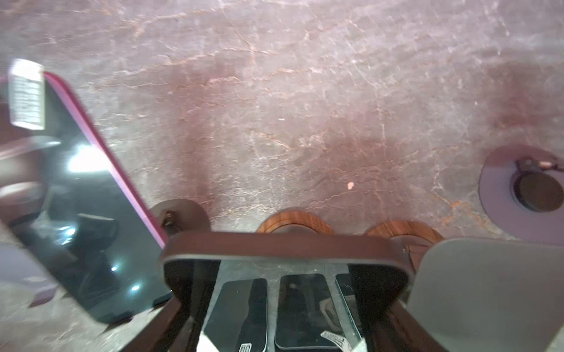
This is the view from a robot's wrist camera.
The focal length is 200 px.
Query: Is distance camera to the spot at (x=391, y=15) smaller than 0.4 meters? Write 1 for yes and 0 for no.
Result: 1
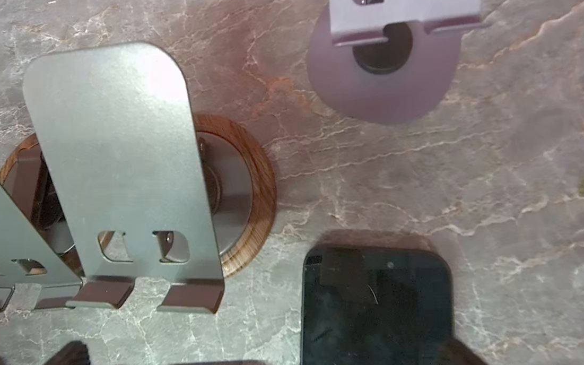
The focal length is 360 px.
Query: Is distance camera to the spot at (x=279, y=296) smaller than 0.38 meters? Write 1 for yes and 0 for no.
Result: 1
